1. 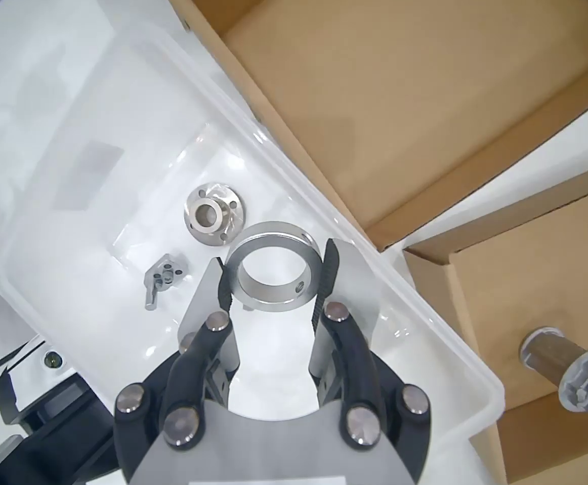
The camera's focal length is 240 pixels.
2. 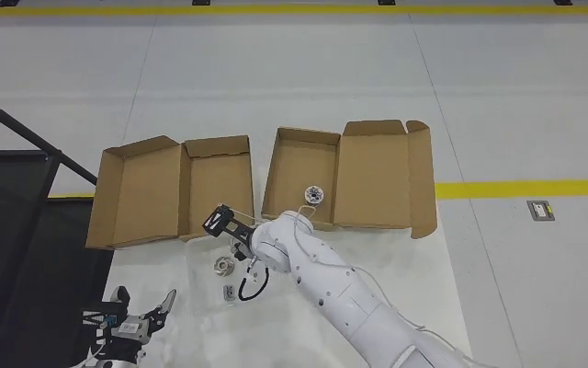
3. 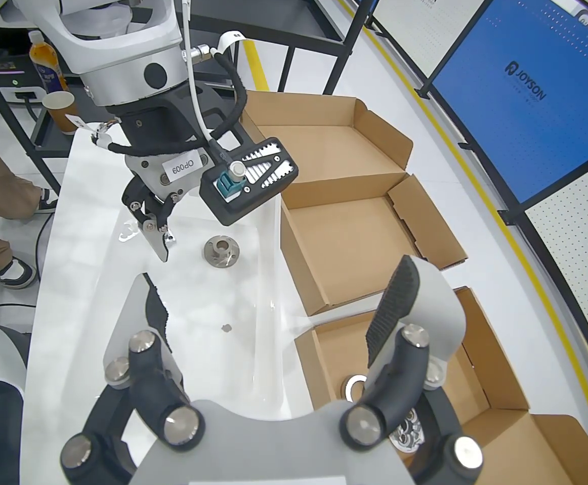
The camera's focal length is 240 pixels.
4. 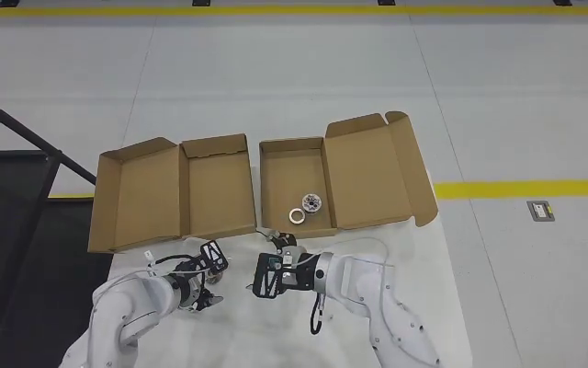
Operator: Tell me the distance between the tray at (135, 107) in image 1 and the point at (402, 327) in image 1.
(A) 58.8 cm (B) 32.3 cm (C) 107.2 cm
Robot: B
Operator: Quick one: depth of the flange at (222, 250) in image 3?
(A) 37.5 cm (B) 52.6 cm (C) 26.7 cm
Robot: A
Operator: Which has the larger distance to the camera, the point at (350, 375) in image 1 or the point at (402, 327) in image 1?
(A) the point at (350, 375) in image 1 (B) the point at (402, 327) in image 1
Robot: B
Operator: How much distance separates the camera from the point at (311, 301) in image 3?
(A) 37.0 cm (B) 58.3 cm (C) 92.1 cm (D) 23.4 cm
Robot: A
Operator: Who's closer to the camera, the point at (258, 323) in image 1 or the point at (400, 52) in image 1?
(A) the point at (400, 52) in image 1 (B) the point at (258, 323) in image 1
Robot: A
